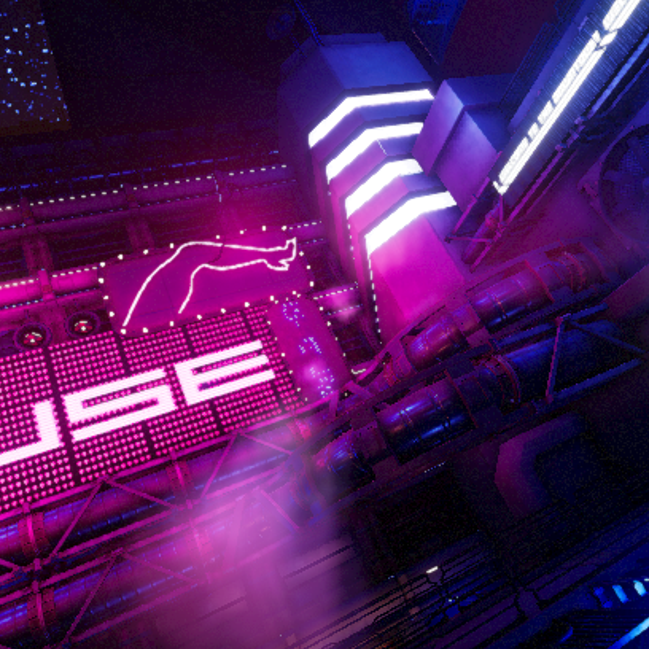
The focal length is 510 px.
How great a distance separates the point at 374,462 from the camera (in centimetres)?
1335

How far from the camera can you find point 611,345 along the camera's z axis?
15223 mm

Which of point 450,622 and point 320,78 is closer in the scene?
point 450,622

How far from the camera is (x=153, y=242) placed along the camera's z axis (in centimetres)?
2778

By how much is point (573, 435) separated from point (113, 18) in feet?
181

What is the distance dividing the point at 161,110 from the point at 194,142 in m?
25.7

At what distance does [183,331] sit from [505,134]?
16668 mm

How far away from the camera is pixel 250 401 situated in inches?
888

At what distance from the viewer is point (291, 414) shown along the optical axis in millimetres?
21136

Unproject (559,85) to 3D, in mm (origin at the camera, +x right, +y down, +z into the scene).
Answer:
(7596, -7715, 16540)

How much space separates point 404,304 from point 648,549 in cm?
1502

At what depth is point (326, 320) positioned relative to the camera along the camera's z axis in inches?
1000

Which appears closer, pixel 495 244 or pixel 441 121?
pixel 495 244

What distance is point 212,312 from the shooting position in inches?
955

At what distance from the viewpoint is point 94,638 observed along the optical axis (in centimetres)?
1862

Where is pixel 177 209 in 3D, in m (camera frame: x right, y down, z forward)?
(-8.29, -6.47, 29.09)

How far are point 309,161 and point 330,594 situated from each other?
22650 mm

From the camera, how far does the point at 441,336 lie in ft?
56.7

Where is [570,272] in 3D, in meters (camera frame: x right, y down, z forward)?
(8.14, -1.69, 16.76)

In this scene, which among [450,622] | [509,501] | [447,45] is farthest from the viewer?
[447,45]

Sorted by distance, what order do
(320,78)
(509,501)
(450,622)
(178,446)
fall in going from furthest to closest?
(320,78)
(178,446)
(509,501)
(450,622)

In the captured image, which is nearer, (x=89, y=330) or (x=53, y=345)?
(x=53, y=345)

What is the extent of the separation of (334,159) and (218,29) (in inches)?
1014
